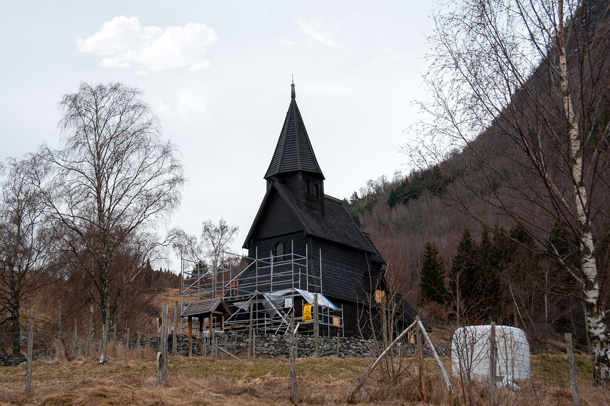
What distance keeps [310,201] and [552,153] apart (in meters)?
20.8

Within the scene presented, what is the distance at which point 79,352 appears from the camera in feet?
73.9

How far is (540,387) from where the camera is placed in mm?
10477

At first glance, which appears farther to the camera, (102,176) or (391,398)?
(102,176)

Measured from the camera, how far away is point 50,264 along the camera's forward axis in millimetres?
25609

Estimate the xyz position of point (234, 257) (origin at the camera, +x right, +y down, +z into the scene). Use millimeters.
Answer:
(-8197, 6271, 63375)

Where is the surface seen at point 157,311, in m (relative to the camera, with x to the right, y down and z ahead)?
(-13.54, 9.96, 50.25)

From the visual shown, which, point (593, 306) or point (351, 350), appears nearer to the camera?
point (593, 306)

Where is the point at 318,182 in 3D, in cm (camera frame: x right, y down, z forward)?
(78, -124, 3250)

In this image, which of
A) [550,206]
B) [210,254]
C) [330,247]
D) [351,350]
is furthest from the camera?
[210,254]

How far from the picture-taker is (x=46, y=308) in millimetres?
37844

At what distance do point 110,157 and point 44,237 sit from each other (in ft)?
15.8

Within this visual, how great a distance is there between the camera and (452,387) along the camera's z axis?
393 inches

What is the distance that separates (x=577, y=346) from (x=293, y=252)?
19.2 metres

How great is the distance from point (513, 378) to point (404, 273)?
50222mm

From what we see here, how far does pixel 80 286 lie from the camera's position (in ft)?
105

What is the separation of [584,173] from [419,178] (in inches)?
136

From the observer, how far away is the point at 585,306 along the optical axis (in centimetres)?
1147

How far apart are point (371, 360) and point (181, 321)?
1920cm

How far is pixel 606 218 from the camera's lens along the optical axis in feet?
38.0

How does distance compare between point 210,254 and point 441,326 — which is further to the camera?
point 210,254

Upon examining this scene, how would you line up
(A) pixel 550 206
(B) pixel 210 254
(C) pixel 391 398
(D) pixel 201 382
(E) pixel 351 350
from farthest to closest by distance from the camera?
(B) pixel 210 254 → (E) pixel 351 350 → (A) pixel 550 206 → (D) pixel 201 382 → (C) pixel 391 398

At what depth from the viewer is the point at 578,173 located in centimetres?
1159
